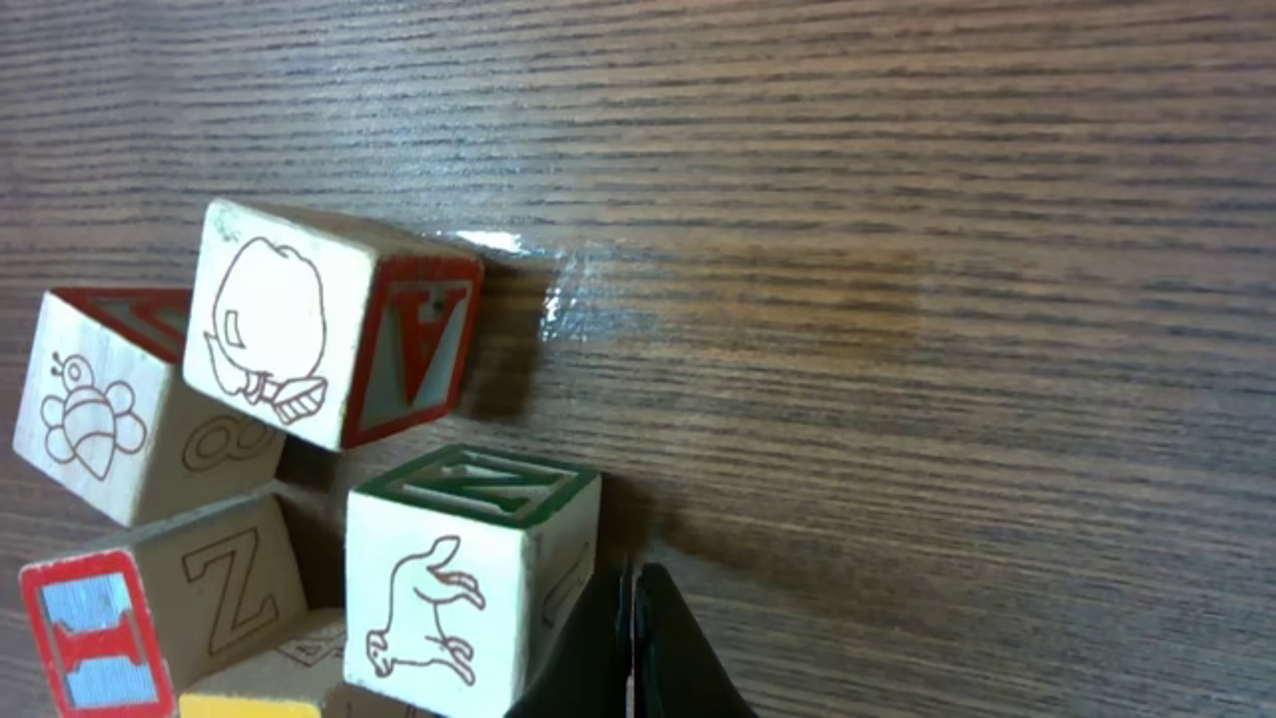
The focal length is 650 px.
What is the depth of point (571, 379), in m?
0.111
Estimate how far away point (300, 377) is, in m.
0.091
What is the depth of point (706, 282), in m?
0.103
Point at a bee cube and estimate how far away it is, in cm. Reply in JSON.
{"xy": [152, 449], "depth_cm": 10.1}
